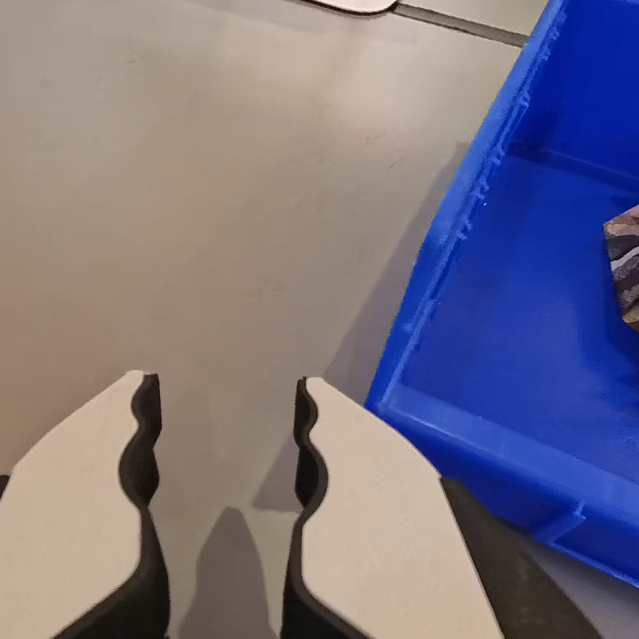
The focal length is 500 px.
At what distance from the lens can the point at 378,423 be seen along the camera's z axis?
0.108 meters

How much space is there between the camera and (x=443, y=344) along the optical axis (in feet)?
0.804

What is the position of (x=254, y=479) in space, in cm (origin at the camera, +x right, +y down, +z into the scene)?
(-2.6, 6.2, 18.1)

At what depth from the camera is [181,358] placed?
21.4 cm

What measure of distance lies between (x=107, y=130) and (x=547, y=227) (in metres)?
0.266

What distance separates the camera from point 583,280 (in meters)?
0.293

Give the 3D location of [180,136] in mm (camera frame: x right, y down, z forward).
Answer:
(-91, -110, 331)

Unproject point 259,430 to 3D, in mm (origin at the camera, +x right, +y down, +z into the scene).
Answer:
(-26, 46, 197)

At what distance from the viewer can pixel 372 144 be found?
1.173ft

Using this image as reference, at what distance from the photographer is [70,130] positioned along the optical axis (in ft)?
1.040

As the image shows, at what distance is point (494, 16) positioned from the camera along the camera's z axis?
526mm

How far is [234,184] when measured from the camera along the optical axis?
1.008 ft

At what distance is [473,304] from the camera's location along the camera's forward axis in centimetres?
26.7
